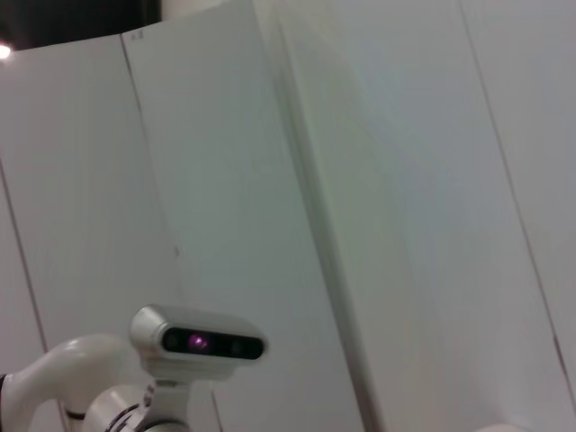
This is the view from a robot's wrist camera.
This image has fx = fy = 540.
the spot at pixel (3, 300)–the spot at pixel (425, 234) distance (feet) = 3.7
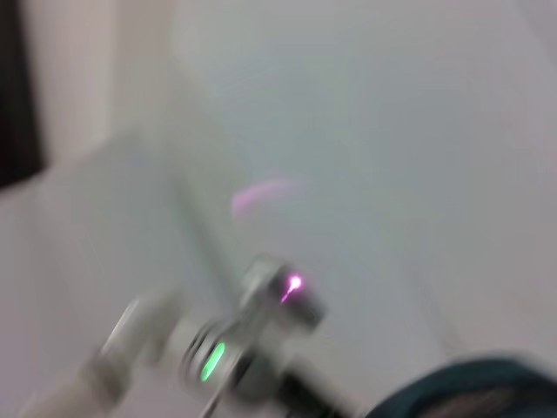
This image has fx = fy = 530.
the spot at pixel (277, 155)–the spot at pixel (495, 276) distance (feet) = 1.6
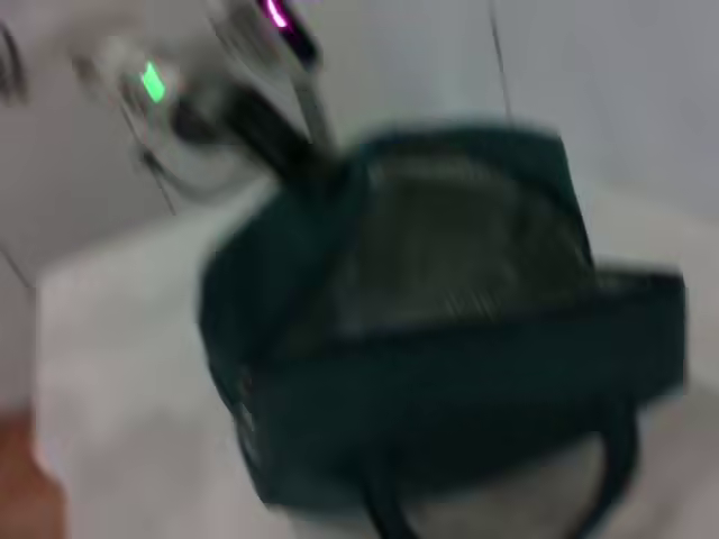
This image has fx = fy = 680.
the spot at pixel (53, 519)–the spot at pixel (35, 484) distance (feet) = 0.5
